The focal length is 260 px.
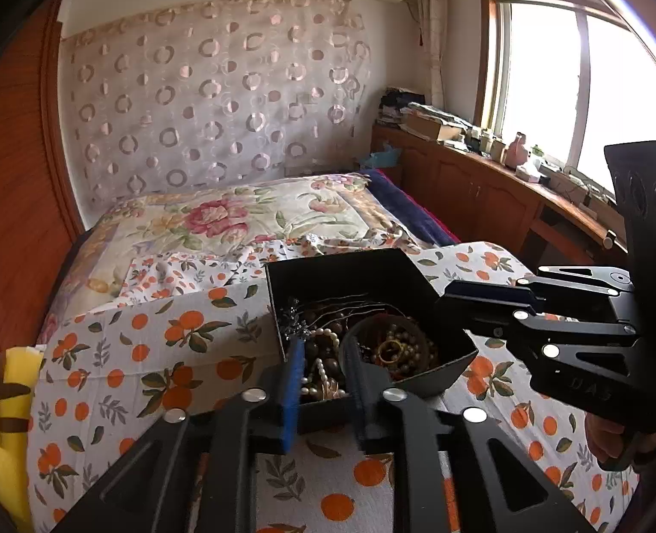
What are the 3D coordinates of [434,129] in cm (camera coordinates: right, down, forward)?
(68.6, -89.2, 143.3)

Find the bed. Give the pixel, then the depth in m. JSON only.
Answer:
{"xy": [162, 331], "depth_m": 0.216}

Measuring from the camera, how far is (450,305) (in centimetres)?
12.7

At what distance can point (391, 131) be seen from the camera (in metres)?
1.814

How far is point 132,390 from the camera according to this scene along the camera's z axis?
0.160 meters

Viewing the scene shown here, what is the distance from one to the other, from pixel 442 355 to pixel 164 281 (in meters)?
0.577

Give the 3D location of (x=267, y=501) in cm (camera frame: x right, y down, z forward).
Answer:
(-3.8, 14.8, 11.4)

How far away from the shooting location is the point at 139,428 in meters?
0.136

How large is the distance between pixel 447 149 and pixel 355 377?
5.468 ft

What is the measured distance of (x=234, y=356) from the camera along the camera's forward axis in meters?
0.204

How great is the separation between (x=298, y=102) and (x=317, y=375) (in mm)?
1987

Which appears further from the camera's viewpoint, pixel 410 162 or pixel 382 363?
pixel 410 162

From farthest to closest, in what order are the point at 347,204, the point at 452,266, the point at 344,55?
the point at 344,55
the point at 347,204
the point at 452,266

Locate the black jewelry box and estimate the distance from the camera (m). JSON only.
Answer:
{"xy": [415, 269], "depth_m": 0.221}

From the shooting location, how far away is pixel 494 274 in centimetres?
31.8

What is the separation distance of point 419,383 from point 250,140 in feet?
6.488

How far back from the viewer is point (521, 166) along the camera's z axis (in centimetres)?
103.6

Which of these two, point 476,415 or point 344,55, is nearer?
point 476,415

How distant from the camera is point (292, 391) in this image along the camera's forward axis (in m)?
0.081
